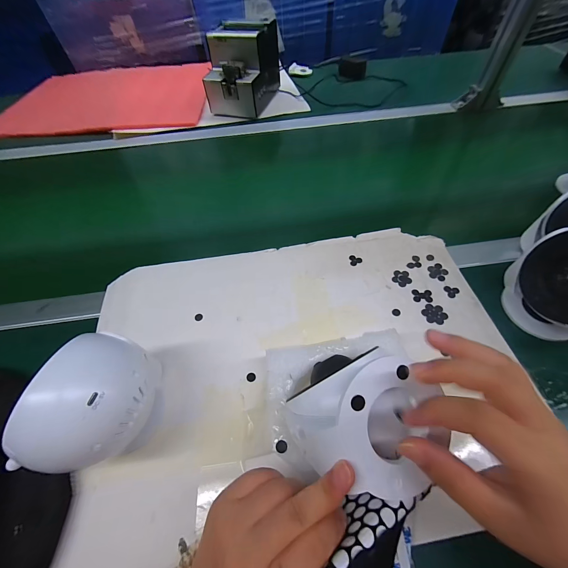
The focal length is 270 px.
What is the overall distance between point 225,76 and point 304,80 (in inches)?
12.34

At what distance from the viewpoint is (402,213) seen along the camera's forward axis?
152.0 cm

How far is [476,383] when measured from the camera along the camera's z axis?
14.7cm

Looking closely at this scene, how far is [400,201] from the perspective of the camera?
4.881 ft

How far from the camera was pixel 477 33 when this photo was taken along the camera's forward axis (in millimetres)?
1010

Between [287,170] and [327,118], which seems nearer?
[327,118]

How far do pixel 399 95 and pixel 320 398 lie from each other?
31.34 inches

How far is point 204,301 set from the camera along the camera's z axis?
0.374 m

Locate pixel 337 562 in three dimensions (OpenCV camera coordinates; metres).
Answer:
(0.029, 0.151, 0.149)

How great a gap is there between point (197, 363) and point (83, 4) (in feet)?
3.468

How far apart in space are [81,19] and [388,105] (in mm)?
888

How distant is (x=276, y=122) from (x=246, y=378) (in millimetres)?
646

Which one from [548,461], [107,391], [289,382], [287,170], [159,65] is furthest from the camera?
[287,170]

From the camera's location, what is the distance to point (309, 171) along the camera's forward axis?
120.1 centimetres

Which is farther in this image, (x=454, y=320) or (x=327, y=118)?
(x=327, y=118)

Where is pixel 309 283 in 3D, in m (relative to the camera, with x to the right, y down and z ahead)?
(0.035, 0.000, 0.382)

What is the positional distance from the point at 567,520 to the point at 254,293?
32.1cm

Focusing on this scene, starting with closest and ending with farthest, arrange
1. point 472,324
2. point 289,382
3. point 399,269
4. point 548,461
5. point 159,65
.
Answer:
1. point 548,461
2. point 289,382
3. point 472,324
4. point 399,269
5. point 159,65

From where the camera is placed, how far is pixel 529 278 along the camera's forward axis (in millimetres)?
314

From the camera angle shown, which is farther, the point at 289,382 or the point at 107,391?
the point at 289,382

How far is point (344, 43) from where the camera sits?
928 mm

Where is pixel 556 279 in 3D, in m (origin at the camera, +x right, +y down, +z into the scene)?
(0.287, -0.005, 0.290)

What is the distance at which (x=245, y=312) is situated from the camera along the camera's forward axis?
0.366 metres
